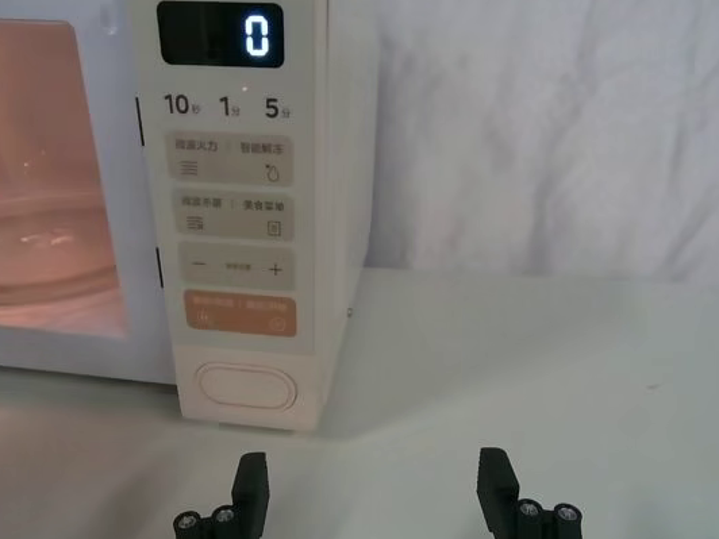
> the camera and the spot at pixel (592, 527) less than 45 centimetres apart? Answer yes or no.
Yes
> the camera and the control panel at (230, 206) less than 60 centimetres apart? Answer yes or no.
Yes
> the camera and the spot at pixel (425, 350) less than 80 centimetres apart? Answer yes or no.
Yes
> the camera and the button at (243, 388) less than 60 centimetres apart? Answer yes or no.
Yes
